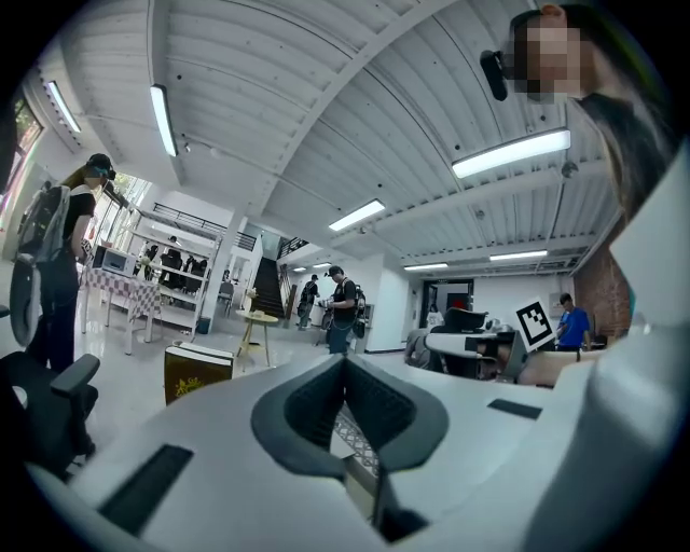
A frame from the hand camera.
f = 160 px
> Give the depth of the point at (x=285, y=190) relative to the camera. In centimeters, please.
Approx. 262.7 cm
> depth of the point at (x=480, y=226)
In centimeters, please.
Approx. 244.8 cm
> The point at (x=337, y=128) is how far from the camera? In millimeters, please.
Approx. 1437 mm
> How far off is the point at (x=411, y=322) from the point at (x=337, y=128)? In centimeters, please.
Approx. 513.0 cm
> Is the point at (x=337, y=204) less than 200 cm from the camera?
No
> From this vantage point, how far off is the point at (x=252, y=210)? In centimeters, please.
Approx. 315.9 cm
